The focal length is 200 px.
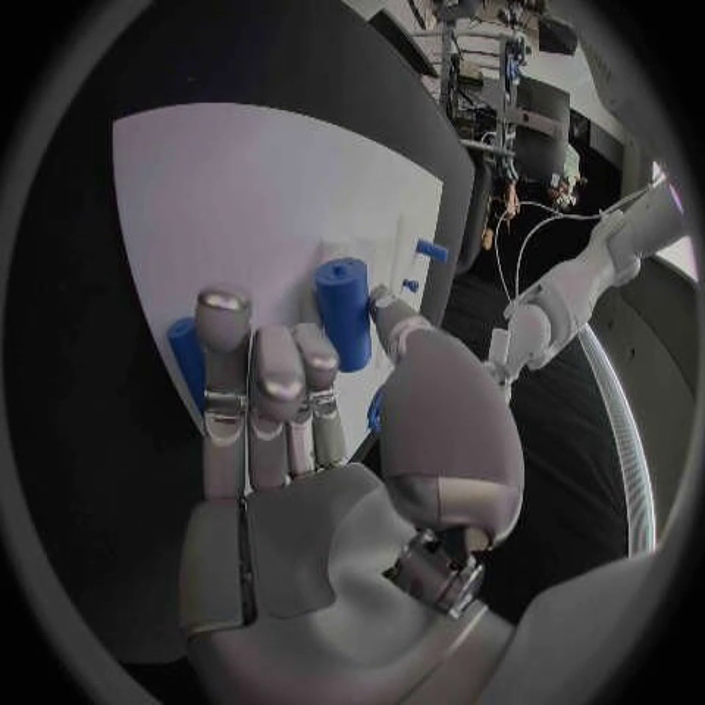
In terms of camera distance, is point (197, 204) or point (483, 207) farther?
point (483, 207)

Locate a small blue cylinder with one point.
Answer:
(345, 310)

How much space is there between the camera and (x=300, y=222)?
0.345 ft

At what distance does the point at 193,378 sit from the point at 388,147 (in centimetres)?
20.7

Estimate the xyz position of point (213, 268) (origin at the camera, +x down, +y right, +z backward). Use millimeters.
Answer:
(-32, -63, -78)

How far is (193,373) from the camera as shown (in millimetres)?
72

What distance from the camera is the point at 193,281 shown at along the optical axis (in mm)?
72

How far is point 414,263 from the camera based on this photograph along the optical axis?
259 millimetres

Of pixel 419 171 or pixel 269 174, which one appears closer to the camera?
pixel 269 174

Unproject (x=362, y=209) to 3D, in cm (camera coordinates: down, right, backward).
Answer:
(-8.9, 1.2, -14.0)

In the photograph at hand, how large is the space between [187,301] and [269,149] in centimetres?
7.1

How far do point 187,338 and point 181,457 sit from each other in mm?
80

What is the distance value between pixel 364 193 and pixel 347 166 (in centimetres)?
2.7

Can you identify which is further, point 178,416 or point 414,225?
point 414,225

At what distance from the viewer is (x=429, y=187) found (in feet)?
0.72

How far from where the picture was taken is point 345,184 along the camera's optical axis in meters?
0.12

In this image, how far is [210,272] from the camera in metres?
0.08

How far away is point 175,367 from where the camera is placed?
7.7cm
